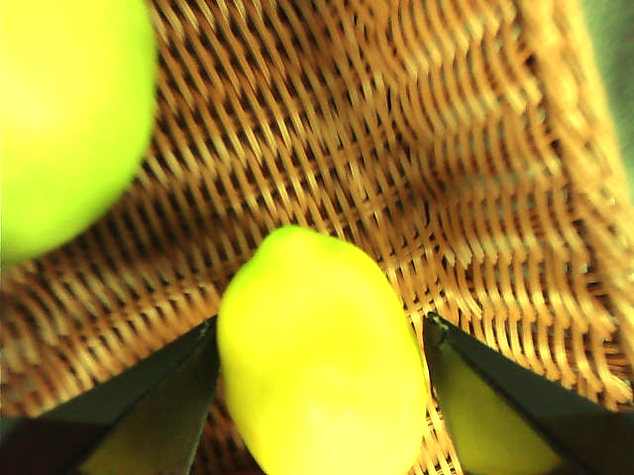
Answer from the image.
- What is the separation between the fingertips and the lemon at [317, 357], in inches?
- 1.0 inches
